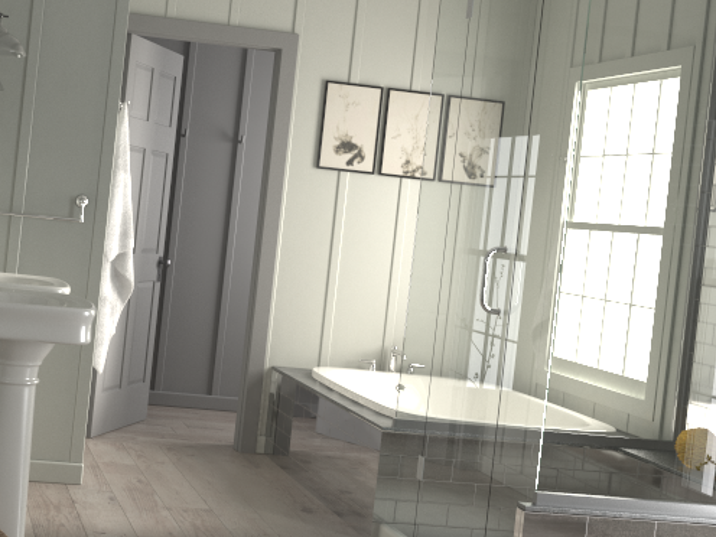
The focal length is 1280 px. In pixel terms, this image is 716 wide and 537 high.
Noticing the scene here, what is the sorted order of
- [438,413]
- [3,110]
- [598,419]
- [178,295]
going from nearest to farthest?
1. [598,419]
2. [438,413]
3. [3,110]
4. [178,295]

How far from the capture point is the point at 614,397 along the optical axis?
4080 mm

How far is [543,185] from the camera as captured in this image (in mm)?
4148

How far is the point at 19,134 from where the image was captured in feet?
17.2

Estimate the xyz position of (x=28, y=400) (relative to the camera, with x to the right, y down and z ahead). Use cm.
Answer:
(-104, 42, 396)

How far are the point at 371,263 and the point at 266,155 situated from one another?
801 mm

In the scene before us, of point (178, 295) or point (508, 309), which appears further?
point (178, 295)

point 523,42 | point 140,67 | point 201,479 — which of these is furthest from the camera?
point 140,67

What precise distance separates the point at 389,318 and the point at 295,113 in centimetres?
119

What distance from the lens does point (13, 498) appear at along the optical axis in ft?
12.9

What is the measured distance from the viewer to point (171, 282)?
7.83 meters

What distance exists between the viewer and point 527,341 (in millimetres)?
4157

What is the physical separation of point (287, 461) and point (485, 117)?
238 centimetres

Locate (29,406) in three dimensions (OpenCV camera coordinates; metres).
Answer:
(-1.04, 0.44, 3.97)

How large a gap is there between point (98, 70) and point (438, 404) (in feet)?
6.56

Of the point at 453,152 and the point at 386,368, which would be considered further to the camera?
the point at 386,368

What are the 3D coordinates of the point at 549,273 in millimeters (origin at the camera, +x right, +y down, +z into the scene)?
(569, 13, 4062)

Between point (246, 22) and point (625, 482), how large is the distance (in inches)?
134

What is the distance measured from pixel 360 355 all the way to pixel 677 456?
288 cm

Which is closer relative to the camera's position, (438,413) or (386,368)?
(438,413)

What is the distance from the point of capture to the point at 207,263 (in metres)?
7.91

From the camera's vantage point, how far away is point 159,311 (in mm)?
7839

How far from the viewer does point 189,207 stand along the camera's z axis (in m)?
7.86
